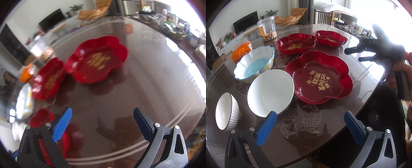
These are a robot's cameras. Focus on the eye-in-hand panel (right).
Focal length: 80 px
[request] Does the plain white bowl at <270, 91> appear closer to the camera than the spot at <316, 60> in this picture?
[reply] Yes
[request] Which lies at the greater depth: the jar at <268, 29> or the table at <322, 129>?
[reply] The jar
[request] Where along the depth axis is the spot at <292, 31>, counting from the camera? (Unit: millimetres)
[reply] 447 mm
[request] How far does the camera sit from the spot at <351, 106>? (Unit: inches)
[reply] 7.6 in
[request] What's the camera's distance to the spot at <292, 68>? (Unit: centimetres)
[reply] 22.1 cm
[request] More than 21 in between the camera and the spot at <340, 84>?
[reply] No
